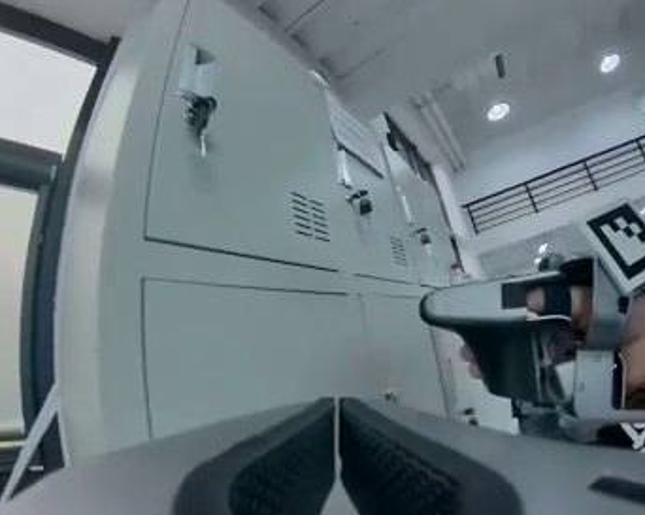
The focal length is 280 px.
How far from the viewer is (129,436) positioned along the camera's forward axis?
0.141 meters

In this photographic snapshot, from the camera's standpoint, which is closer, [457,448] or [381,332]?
[457,448]

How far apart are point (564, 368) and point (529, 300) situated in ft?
0.176

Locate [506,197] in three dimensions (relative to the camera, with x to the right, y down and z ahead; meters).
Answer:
(3.597, -1.192, 4.937)

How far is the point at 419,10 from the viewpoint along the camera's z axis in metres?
1.252

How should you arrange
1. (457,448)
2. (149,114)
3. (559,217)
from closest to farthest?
(457,448) < (149,114) < (559,217)

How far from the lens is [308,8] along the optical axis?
1.225 meters

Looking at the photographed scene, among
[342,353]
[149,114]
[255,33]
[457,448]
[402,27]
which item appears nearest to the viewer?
[457,448]

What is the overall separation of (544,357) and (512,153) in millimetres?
6271

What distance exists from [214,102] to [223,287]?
176 millimetres

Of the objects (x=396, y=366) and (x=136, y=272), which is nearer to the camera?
(x=136, y=272)

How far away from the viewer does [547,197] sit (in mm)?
4471

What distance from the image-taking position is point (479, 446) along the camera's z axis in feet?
0.216

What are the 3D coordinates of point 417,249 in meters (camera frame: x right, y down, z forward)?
(0.248, -0.020, 0.719)

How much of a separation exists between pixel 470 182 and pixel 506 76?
2.214 metres

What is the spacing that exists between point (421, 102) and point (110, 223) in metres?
4.849

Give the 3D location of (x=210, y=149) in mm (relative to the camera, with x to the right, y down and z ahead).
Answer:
(-115, -110, 271)

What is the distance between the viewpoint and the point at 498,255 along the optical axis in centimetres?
511.7

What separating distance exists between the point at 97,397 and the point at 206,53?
384 mm

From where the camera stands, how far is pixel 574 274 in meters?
0.155

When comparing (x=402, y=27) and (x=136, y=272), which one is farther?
(x=402, y=27)

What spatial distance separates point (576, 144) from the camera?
407.9 centimetres

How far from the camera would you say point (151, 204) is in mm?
207
